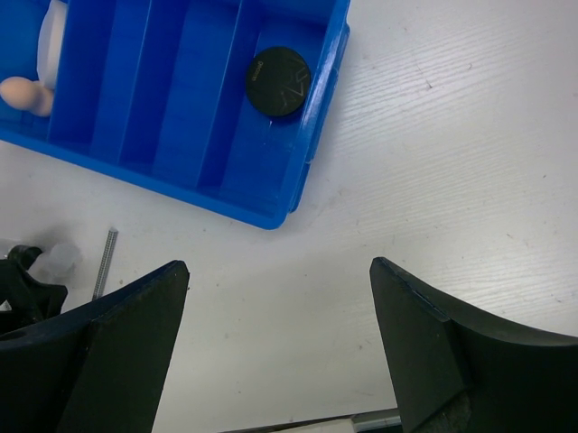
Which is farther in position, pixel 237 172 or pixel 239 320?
pixel 239 320

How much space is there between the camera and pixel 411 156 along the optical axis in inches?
13.47

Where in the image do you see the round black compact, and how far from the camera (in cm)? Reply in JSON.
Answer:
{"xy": [278, 80], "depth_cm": 32.6}

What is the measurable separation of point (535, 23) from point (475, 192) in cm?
15.4

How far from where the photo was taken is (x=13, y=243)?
0.434 meters

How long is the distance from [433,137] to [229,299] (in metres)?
0.271

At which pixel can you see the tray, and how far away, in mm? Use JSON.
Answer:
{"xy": [316, 118], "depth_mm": 273}

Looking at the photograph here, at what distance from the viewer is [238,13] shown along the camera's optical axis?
29.7 centimetres

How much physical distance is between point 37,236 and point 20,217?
33 mm

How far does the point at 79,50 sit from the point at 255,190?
22.1 cm

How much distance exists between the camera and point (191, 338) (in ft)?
1.362

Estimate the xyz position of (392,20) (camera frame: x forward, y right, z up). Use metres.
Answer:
(0.330, 0.095, 0.186)

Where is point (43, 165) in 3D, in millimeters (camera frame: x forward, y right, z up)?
(424, -297, 64)

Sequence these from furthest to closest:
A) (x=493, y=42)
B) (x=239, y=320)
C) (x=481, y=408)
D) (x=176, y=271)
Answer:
(x=239, y=320)
(x=493, y=42)
(x=176, y=271)
(x=481, y=408)

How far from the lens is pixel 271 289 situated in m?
0.387

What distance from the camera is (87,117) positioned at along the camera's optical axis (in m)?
0.387

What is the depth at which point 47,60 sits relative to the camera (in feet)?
1.201

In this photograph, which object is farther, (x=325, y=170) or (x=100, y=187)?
(x=100, y=187)

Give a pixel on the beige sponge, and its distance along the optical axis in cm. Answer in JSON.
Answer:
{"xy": [23, 93], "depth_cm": 36.2}

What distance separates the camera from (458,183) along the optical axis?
0.337 m
